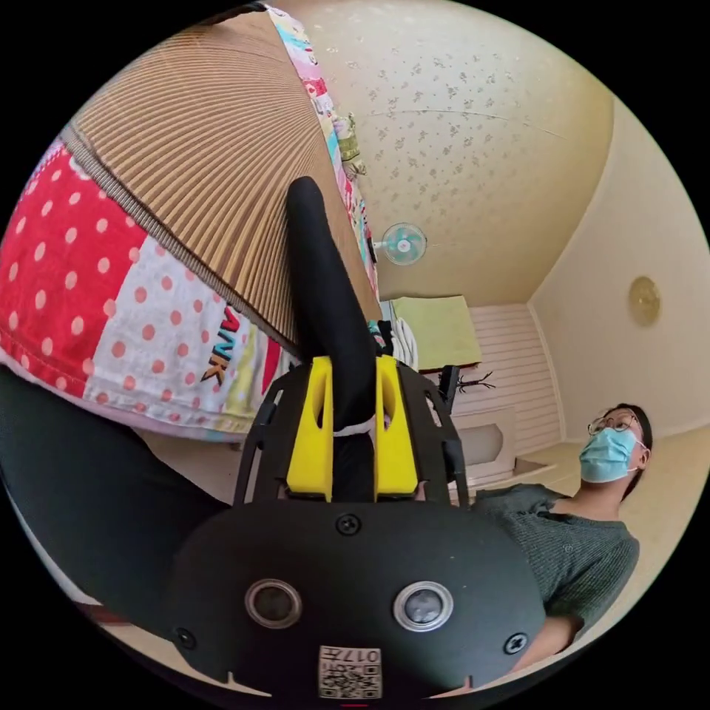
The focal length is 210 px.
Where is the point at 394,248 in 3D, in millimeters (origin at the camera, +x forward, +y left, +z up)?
(1904, -377, 1145)

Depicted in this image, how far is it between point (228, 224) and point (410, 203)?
221.4 centimetres

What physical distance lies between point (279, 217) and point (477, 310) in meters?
3.859

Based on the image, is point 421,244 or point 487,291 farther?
point 487,291

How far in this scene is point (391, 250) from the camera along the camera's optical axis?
191.9cm

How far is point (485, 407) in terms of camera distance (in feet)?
9.277

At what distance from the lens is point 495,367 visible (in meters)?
2.978

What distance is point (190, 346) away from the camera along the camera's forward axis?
0.155 metres

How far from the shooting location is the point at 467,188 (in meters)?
1.466

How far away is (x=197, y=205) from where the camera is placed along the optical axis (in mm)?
138

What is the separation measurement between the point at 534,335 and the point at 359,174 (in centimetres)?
373.3

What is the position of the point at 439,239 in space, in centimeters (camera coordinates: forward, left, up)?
(212.2, -98.4, 146.9)

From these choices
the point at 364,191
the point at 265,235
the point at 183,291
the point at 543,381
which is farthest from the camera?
the point at 543,381

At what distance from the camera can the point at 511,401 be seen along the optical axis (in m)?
2.757

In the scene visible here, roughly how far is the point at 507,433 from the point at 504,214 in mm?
2961

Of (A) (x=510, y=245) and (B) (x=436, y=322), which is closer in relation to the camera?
(A) (x=510, y=245)

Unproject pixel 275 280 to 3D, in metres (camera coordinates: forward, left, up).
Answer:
(0.293, 0.126, 0.126)

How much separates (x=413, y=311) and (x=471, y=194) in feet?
5.976

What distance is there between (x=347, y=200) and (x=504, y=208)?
6.160ft

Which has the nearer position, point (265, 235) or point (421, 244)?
point (265, 235)

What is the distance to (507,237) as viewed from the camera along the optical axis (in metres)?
1.932

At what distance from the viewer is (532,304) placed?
2.971m

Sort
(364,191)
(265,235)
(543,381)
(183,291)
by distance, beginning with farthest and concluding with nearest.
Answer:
(543,381) > (364,191) > (265,235) > (183,291)
